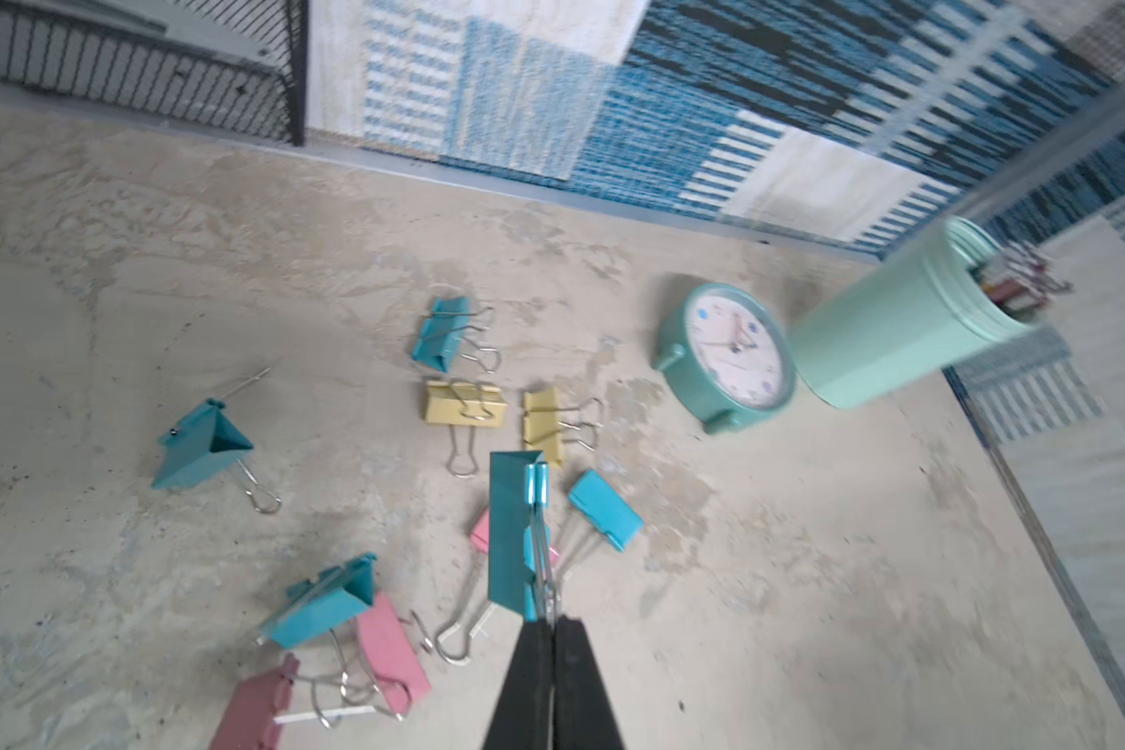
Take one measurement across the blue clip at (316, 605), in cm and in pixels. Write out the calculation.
Real size ≈ 5.5 cm
Opposite edges: (259, 632), (372, 579)
Size in pixels = √((372 - 259)² + (632 - 579)²) = 125 px
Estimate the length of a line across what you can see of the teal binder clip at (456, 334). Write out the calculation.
Real size ≈ 4.0 cm
Opposite edges: (456, 357), (458, 297)
Size in pixels = √((458 - 456)² + (357 - 297)²) = 60 px
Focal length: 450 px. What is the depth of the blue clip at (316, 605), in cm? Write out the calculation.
Distance from the camera = focal length · real size / size in pixels = 450 · 5.5 / 125 = 19.8 cm
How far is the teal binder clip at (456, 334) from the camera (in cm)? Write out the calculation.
Distance from the camera = focal length · real size / size in pixels = 450 · 4.0 / 60 = 30.0 cm
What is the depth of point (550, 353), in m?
0.351
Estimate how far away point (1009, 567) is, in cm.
48.1
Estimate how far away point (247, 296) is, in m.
0.278
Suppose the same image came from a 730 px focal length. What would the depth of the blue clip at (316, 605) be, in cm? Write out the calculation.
Distance from the camera = focal length · real size / size in pixels = 730 · 5.5 / 125 = 32.1 cm
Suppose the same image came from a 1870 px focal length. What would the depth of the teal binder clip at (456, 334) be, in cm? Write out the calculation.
Distance from the camera = focal length · real size / size in pixels = 1870 · 4.0 / 60 = 124.7 cm
